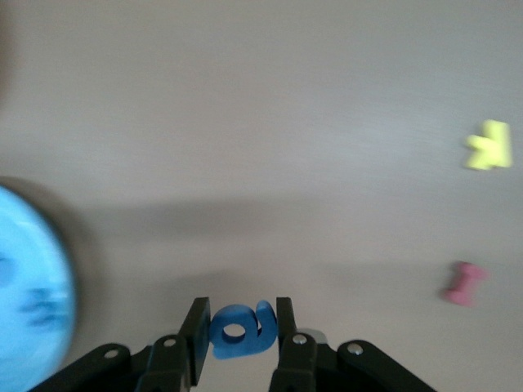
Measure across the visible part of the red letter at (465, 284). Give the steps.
True size ~ 3.3 cm
Edge pixels: (456, 304), (475, 265)
Apparent size = sqrt((475 - 456)**2 + (304 - 265)**2) = 43 px
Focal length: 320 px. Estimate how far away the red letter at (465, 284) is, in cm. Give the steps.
Depth = focal length * true size / apparent size = 320 * 3.3 / 43 = 24.6 cm
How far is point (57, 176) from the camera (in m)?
0.25
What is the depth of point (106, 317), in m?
0.26
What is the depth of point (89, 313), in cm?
26.2
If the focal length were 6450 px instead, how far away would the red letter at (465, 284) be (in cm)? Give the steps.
Depth = focal length * true size / apparent size = 6450 * 3.3 / 43 = 495.0 cm
